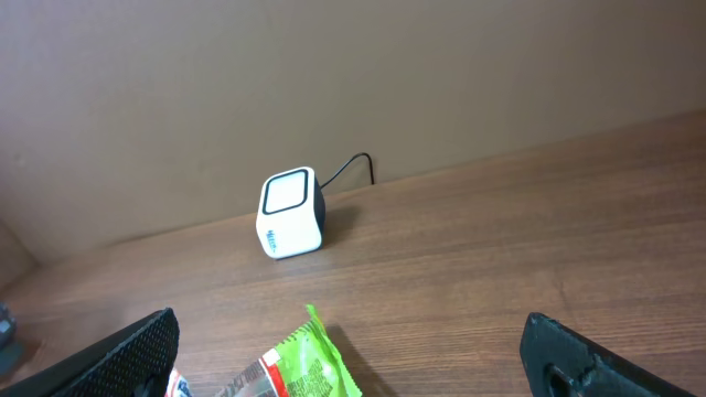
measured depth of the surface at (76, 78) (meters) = 0.64
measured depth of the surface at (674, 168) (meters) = 0.40
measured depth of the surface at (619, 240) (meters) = 0.34
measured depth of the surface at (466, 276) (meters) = 0.36
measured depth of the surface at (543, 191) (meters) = 0.45
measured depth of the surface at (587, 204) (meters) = 0.40
